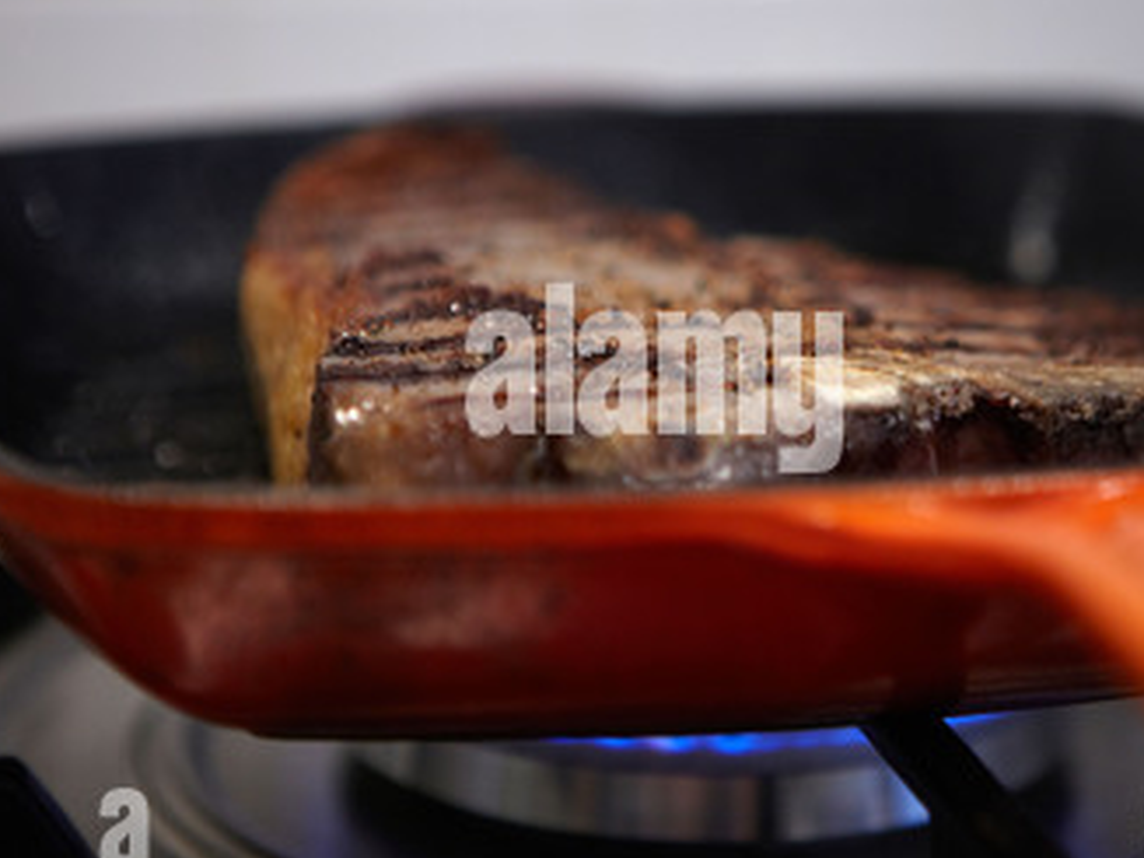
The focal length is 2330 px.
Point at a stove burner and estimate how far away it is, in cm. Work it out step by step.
Position in the image: (701, 779)
Endpoints: (379, 772), (1044, 772)
Size in the image = 1044 - 379 = 665 px
Physical size ≈ 10.6 cm
Depth = focal length × physical size / size in the image = 2330 × 10.6 / 665 = 37.1 cm
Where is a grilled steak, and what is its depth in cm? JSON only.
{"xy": [484, 316], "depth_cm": 38.3}
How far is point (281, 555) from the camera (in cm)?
30.1
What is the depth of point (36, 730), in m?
0.423
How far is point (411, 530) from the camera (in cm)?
29.8
